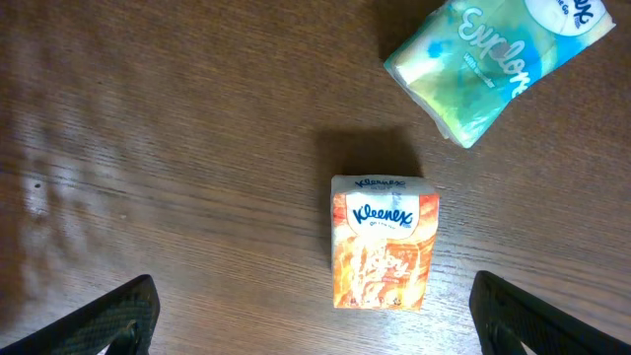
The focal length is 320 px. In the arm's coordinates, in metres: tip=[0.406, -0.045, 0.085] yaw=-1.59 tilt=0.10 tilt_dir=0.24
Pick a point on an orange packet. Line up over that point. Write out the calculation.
Orange packet: at (385, 205)
Spot straight below the gripper: (319, 180)
Error right in the image ≈ 0.032 m
Error up in the image ≈ -0.001 m
Image right, in the arm's axes = (cos(yaw), sin(yaw)) = (cos(-1.59), sin(-1.59)) = (-0.019, -1.000)
Image up, in the arm's axes = (-sin(yaw), cos(yaw)) = (1.000, -0.019)
Move = error right · image right + error up · image up = 0.032 · (-0.019, -1.000) + (-0.001) · (1.000, -0.019) = (-0.002, -0.032) m
New position = tip + move = (0.406, -0.045) + (-0.002, -0.032) = (0.404, -0.077) m
Distance to move = √((-0.002)² + (-0.032)²) = 0.032 m
Lined up to begin with (within 0.02 m)? 0.032 ≥ 0.02, so no
